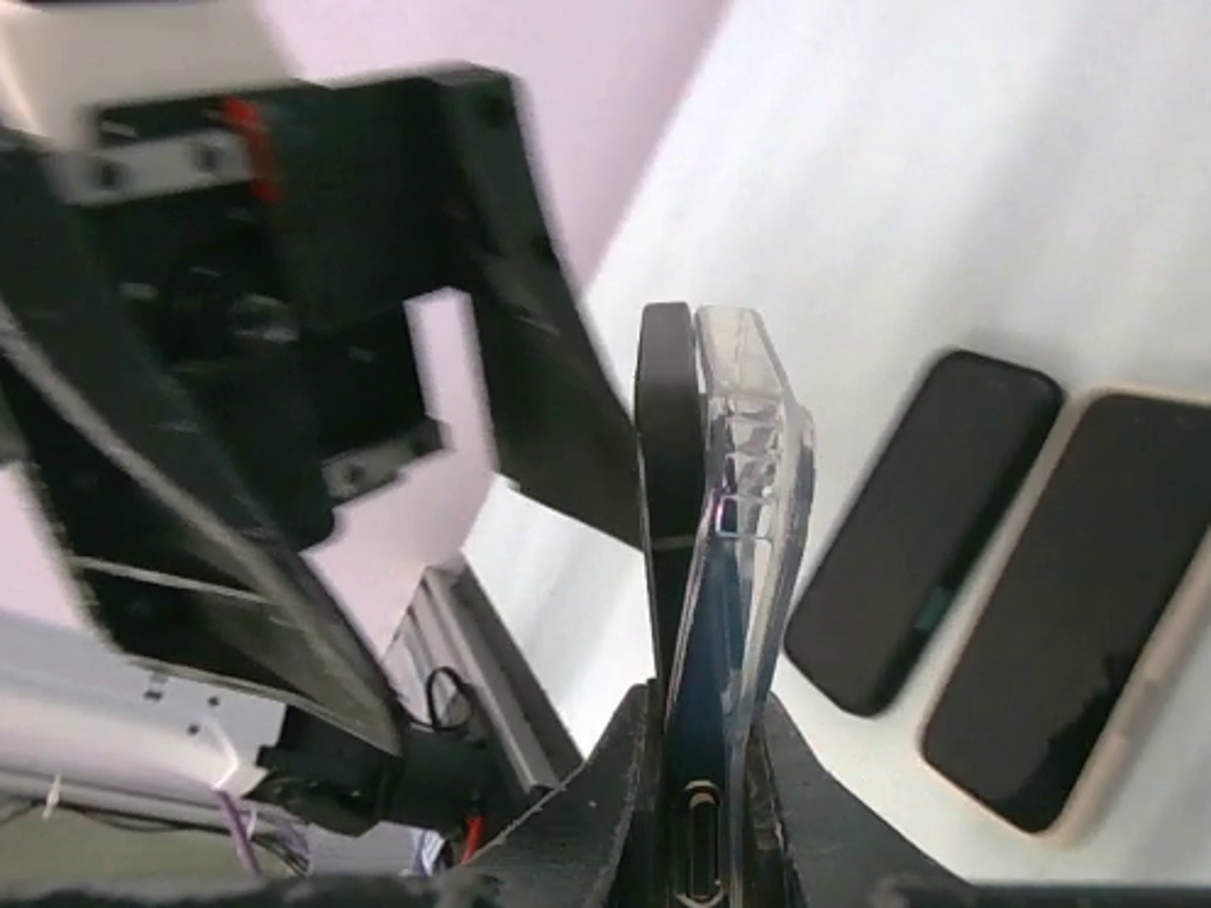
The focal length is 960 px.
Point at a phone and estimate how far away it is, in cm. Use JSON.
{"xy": [1153, 477], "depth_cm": 30.4}
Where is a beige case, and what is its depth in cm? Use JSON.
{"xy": [1202, 584], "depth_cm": 28.4}
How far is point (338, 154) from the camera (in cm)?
21.3
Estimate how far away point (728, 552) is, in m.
0.105
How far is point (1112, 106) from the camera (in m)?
0.389
